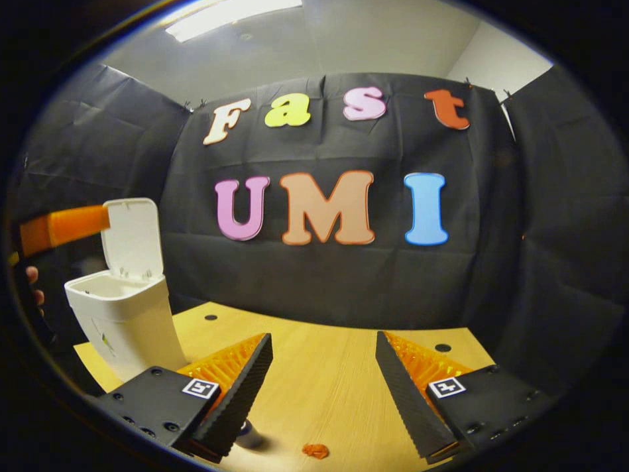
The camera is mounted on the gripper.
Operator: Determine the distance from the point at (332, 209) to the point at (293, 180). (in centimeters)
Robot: ~21.3 cm
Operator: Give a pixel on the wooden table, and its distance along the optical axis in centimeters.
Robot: (325, 394), 34.5 cm
